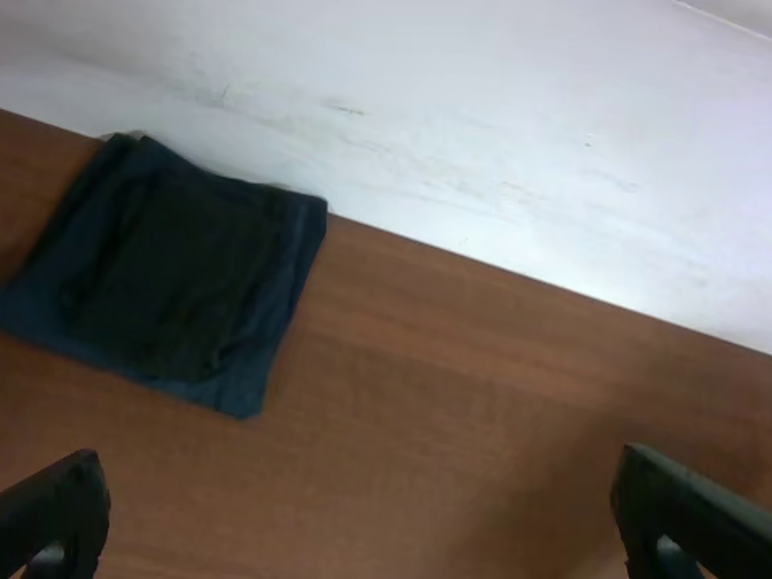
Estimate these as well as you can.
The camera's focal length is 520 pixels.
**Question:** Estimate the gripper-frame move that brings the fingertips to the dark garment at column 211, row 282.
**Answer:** It's 5.9in to the left, 5.6in down and 15.1in forward.

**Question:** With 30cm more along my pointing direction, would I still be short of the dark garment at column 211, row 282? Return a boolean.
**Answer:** true

